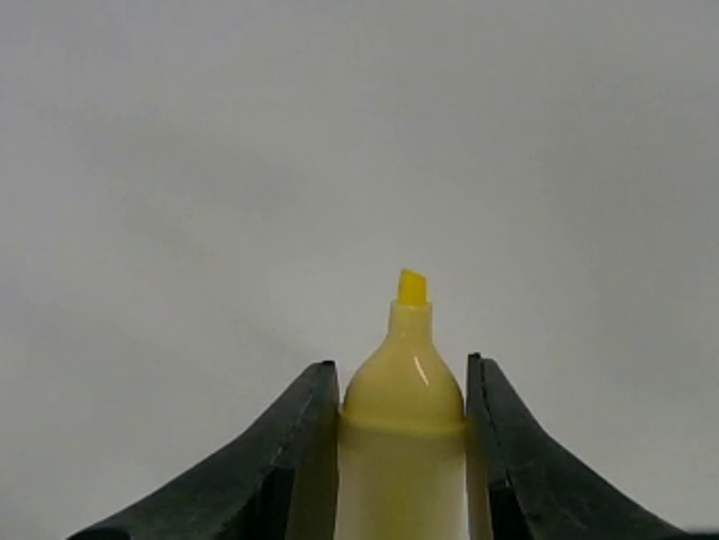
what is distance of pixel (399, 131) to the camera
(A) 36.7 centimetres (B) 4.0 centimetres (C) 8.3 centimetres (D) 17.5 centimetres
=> (A) 36.7 centimetres
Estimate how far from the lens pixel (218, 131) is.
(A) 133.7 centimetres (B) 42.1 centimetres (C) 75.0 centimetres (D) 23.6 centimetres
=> (B) 42.1 centimetres
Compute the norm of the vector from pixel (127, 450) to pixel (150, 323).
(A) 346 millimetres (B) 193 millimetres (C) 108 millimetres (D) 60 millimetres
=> (D) 60 millimetres
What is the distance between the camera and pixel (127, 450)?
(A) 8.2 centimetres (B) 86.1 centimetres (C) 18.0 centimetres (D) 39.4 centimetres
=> (D) 39.4 centimetres
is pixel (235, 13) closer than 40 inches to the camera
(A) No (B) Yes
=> (B) Yes
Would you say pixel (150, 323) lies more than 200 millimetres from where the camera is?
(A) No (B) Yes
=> (B) Yes
